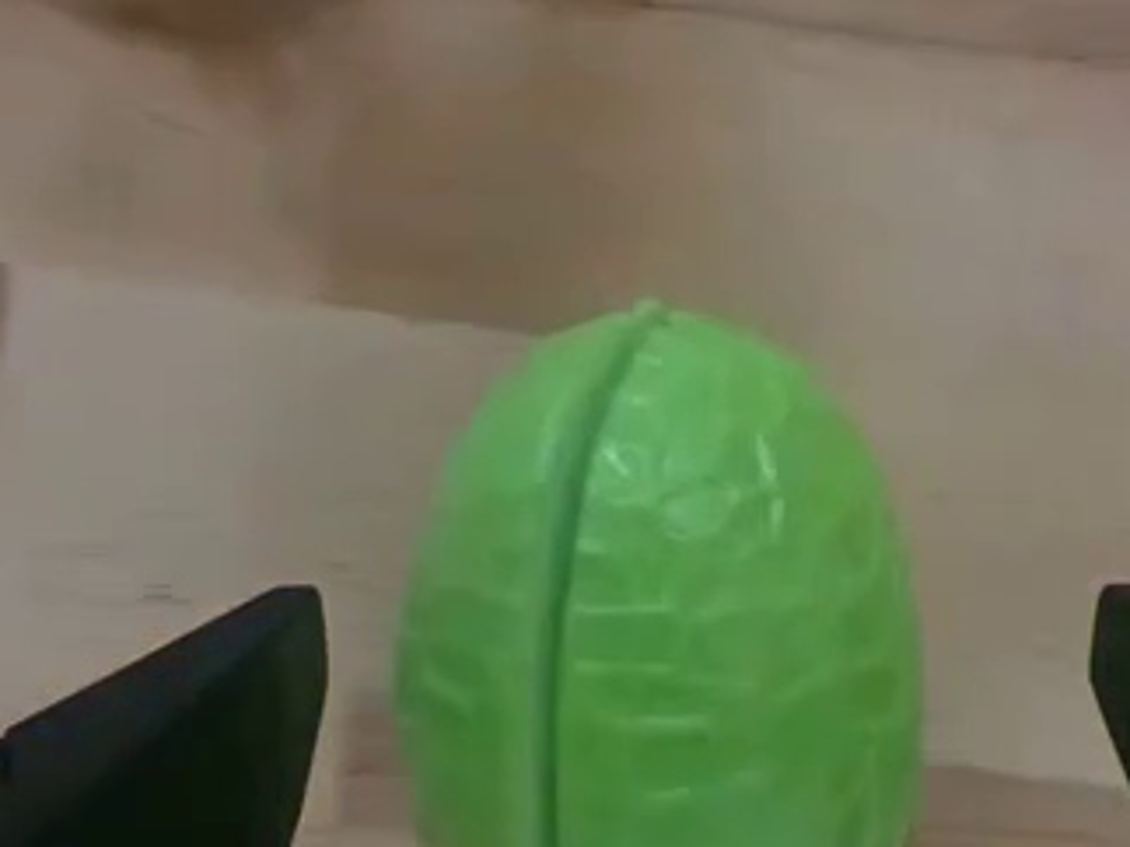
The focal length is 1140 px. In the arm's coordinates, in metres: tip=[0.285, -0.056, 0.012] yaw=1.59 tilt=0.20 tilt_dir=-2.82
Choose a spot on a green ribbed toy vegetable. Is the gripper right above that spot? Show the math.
Green ribbed toy vegetable: at (659, 673)
Going straight down, the gripper lands at: (745, 632)
Gap right in the picture ≈ -0.008 m
Gap up in the picture ≈ 0.002 m
Picture right, in the arm's axes = (cos(yaw), sin(yaw)) = (cos(1.59), sin(1.59)) = (-0.019, 1.000)
Picture up, in the arm's axes = (-sin(yaw), cos(yaw)) = (-1.000, -0.019)
Move = gap right * picture right + gap up * picture up = -0.008 * (-0.019, 1.000) + 0.002 * (-1.000, -0.019) = (-0.002, -0.008) m
Goal = tip + move = (0.285, -0.056) + (-0.002, -0.008) = (0.283, -0.064) m
Length of the move = sqrt((-0.002)^2 + (-0.008)^2) = 0.008 m
Lined up (within 0.02 m)? 0.008 < 0.02, so yes
